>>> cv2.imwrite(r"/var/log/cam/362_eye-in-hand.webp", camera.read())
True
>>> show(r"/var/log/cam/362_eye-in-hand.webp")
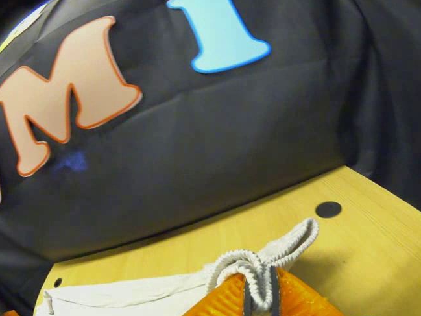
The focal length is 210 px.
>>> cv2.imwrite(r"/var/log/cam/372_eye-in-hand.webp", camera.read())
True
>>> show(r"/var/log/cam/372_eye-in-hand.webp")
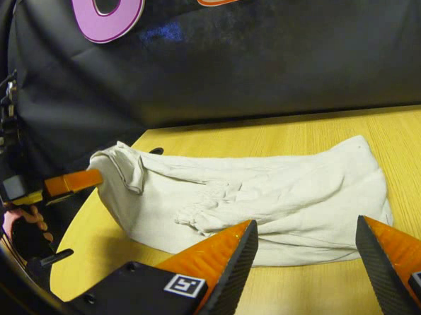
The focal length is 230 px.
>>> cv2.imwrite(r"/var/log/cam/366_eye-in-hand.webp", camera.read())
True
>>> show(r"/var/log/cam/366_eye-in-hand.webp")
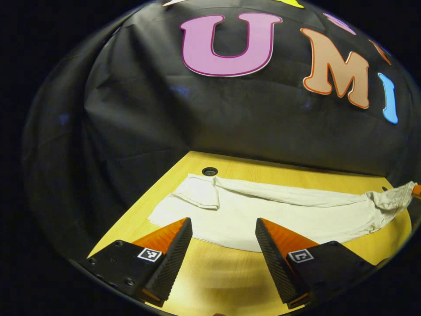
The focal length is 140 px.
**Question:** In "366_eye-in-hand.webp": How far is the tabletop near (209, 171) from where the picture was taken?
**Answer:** Roughly 442 mm

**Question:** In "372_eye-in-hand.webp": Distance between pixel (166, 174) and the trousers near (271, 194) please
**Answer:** Roughly 254 mm

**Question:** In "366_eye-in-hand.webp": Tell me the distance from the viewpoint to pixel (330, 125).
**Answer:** Roughly 297 mm

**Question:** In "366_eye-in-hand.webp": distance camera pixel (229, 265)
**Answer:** Roughly 184 mm

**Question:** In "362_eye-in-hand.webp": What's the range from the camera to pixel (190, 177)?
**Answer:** Roughly 443 mm

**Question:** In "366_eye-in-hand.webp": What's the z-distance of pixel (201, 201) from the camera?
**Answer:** Roughly 318 mm

